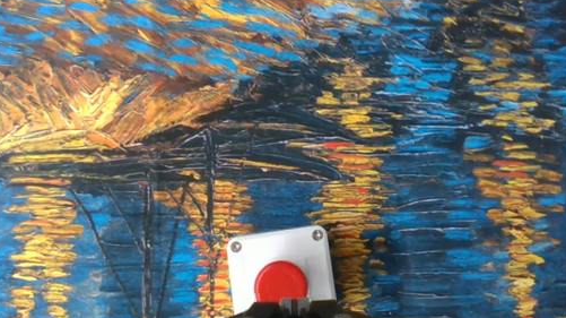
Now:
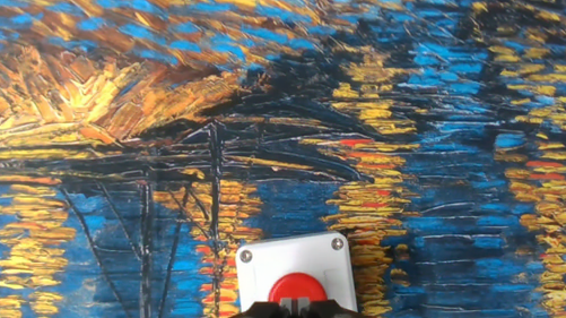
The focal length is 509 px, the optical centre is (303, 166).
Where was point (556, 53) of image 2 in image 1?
[520, 62]
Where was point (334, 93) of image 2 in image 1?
[318, 100]
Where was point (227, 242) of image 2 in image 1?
[221, 237]
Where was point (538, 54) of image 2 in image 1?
[503, 64]
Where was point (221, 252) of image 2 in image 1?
[216, 246]
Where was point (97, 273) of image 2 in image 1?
[103, 265]
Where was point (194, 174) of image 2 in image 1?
[191, 175]
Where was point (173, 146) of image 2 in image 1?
[171, 150]
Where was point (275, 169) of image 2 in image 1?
[264, 170]
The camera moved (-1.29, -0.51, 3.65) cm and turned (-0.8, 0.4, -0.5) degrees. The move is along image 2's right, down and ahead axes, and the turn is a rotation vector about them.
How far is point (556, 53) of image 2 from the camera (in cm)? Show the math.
Same point in image 1: (520, 62)
Lens distortion: small
Without the rotation = (520, 62) rotated by (0.8, -0.4, 0.5) degrees = (517, 57)
Shift in x = 517 − 556 = -39 px
Pixels from centre = 517 − 303 = 214 px
Depth = (focal length × move right − pixels from centre × move ahead) ÷ shift = (509 × (-1.29) − 214 × 3.65) ÷ (-39) = (-656.61 − 781.1) ÷ (-39) = -1437.71 ÷ (-39) = 36.9 cm
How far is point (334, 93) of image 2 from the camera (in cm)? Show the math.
Same point in image 1: (318, 100)
Lens distortion: small
Without the rotation = (318, 100) rotated by (0.8, -0.4, 0.5) degrees = (315, 93)
Shift in x = 315 − 334 = -19 px
Pixels from centre = 315 − 303 = 12 px
Depth = (focal length × move right − pixels from centre × move ahead) ÷ shift = (509 × (-1.29) − 12 × 3.65) ÷ (-19) = (-656.61 − 43.8) ÷ (-19) = -700.41 ÷ (-19) = 36.9 cm
